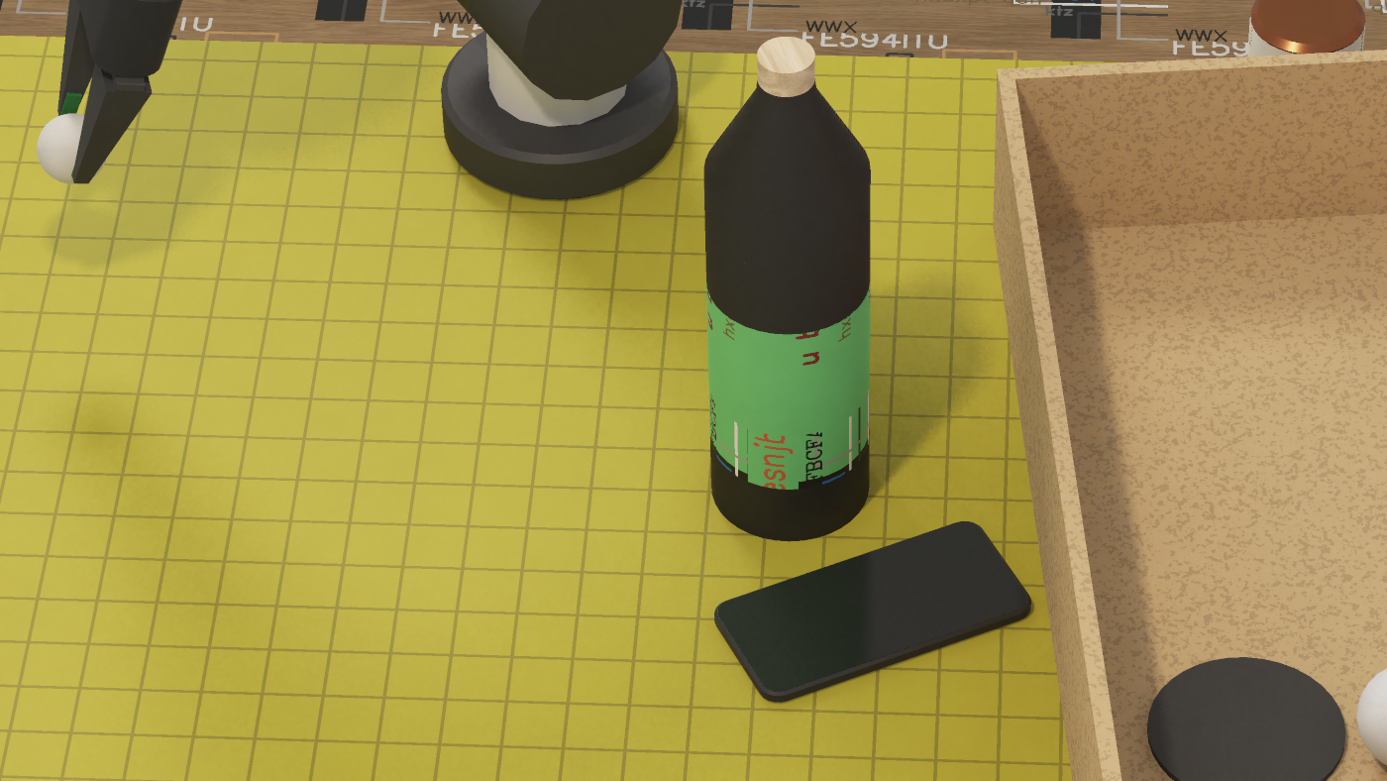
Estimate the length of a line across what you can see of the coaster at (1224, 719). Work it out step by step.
True size ≈ 10.3 cm
Opposite edges: (1148, 719), (1342, 719)
Apparent size = 1342 - 1148 = 194 px
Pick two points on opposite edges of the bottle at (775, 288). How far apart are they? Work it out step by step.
True size ≈ 8.7 cm
Opposite edges: (706, 288), (869, 288)
Apparent size = 869 - 706 = 163 px
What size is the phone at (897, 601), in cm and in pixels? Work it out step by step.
True size ≈ 16.2 cm
Opposite edges: (736, 657), (1007, 564)
Apparent size = √((1007 - 736)² + (657 - 564)²) = 287 px
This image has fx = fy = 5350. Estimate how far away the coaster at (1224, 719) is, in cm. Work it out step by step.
Depth = focal length · true size / apparent size = 5350 · 10.3 / 194 = 284.0 cm
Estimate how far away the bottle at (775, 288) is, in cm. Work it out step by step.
Depth = focal length · true size / apparent size = 5350 · 8.7 / 163 = 285.6 cm
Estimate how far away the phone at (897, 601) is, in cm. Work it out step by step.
Depth = focal length · true size / apparent size = 5350 · 16.2 / 287 = 302.0 cm
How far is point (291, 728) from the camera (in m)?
2.850
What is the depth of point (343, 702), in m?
2.864
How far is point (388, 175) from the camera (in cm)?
317.6
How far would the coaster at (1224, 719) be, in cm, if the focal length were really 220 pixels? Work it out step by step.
Depth = focal length · true size / apparent size = 220 · 10.3 / 194 = 11.7 cm
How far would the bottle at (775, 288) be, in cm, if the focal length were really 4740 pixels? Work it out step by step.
Depth = focal length · true size / apparent size = 4740 · 8.7 / 163 = 253.0 cm
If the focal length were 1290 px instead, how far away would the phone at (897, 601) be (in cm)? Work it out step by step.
Depth = focal length · true size / apparent size = 1290 · 16.2 / 287 = 72.8 cm
